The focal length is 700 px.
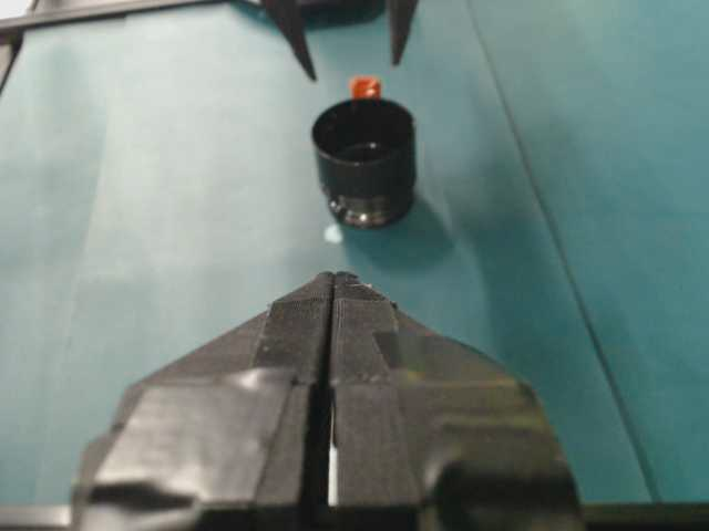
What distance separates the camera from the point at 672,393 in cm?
39.9

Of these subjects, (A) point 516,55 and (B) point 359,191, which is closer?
(B) point 359,191

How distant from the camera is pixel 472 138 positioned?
0.573 meters

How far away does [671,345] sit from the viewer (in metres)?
0.421

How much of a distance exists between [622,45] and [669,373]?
37.8 centimetres

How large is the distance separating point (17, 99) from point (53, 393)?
38.5 centimetres

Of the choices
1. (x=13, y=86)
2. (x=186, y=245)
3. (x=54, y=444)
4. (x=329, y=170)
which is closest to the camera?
(x=54, y=444)

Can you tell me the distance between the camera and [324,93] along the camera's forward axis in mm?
635

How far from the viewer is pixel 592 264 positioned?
0.470 m

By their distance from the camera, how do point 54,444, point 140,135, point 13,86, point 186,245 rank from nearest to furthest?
point 54,444 < point 186,245 < point 140,135 < point 13,86

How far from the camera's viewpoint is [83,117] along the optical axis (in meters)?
0.645

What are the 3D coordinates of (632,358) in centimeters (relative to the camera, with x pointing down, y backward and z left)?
(3.7, -41.7, -15.9)

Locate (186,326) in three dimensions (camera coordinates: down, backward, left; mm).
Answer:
(19, -463, 121)

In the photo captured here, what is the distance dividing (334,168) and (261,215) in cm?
9.4

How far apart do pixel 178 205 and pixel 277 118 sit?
129mm

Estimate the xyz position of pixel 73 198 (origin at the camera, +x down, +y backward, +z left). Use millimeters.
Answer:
(-82, -565, 242)

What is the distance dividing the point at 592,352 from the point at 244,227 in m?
0.266

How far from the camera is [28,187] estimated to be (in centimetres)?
58.2

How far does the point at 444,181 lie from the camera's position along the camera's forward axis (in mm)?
540

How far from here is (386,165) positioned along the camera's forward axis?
457 millimetres

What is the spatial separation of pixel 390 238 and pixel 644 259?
0.577 ft

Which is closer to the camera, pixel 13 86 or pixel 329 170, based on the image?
pixel 329 170
